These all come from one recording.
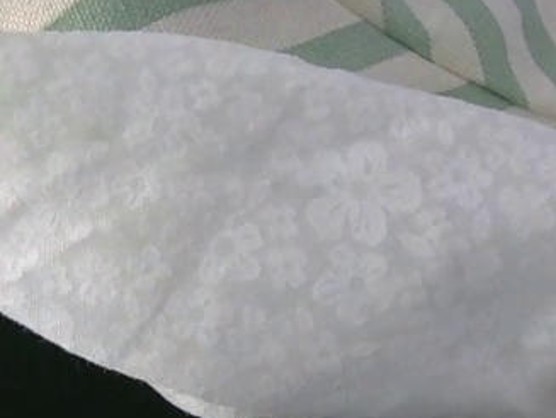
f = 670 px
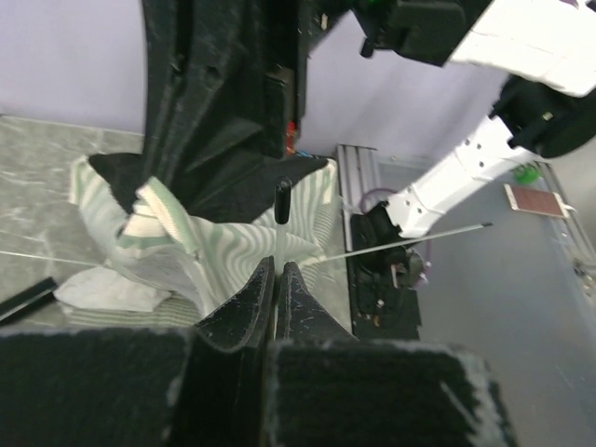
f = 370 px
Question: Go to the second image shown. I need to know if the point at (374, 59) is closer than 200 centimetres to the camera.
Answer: yes

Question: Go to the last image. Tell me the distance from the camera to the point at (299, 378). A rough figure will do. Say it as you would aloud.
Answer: three centimetres

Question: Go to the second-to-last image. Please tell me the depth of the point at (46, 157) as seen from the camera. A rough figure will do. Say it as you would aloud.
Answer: ten centimetres

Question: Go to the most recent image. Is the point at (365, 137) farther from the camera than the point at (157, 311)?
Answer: yes

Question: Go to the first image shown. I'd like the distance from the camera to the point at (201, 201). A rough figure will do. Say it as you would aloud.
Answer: ten centimetres

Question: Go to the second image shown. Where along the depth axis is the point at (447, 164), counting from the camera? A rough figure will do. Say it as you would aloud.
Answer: forty-seven centimetres

